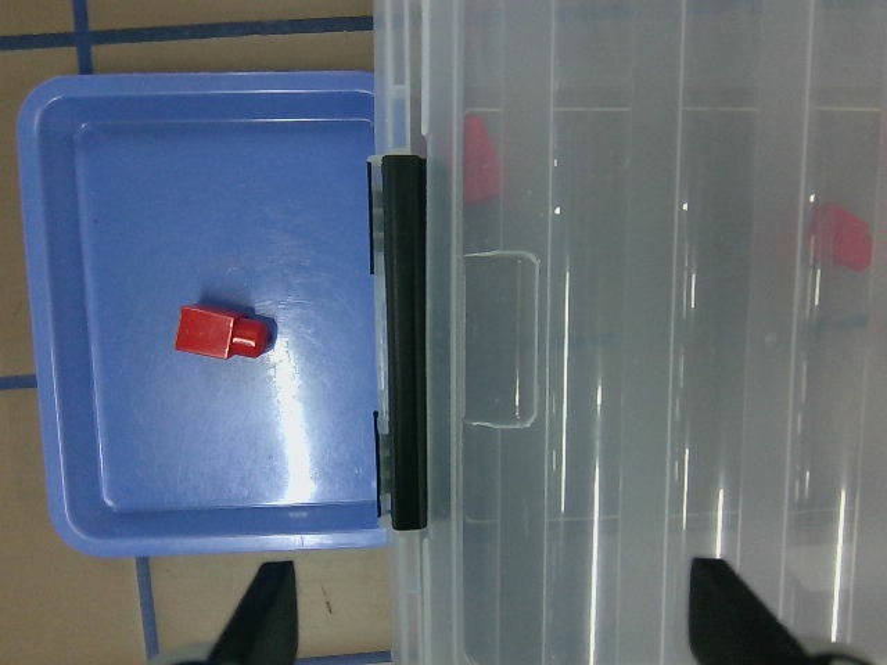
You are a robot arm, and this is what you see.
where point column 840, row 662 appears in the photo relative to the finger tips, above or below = below
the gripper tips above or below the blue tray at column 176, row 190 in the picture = below
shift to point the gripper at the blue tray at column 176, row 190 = left: 8.1 inches / up: 5.1 inches
